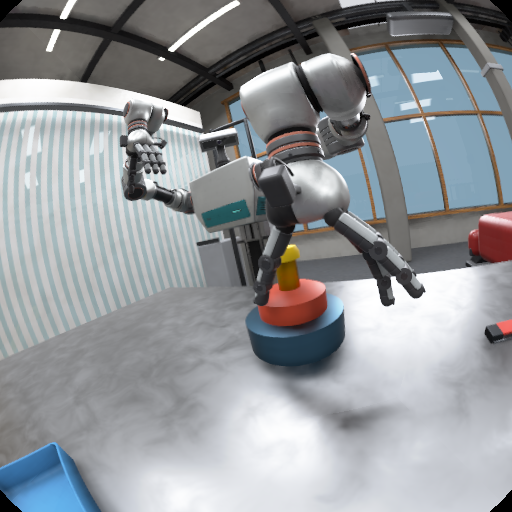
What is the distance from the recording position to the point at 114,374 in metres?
0.275

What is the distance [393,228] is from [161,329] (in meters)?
3.353

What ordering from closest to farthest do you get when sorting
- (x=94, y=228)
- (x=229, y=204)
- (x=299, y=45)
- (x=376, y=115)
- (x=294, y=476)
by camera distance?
1. (x=294, y=476)
2. (x=229, y=204)
3. (x=94, y=228)
4. (x=376, y=115)
5. (x=299, y=45)

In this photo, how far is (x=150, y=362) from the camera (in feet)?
1.035

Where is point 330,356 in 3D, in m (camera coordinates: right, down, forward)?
(0.104, 0.140, 0.255)

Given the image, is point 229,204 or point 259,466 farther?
point 229,204

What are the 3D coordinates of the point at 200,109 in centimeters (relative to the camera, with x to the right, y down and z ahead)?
(-173.0, -456.7, 524.7)

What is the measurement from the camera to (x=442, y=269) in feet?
6.733

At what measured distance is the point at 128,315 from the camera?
2.018ft

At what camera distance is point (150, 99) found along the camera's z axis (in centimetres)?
292.7

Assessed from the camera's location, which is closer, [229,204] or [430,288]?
[430,288]

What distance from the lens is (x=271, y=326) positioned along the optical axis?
0.283 meters

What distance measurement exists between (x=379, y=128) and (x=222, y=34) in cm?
373.2

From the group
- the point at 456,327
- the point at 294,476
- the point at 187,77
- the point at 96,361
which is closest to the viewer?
the point at 294,476

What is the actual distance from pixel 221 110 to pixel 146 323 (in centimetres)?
621.5

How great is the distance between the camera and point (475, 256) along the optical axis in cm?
128.9

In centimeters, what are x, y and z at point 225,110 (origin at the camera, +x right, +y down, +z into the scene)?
(-85.8, -409.2, 485.1)

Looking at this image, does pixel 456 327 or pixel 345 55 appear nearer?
pixel 456 327

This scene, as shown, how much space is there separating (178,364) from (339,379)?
0.832ft

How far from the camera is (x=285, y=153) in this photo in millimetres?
181

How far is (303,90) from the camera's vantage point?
0.156 meters

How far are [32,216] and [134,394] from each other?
2.870 meters

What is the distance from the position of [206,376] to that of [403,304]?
36.7cm
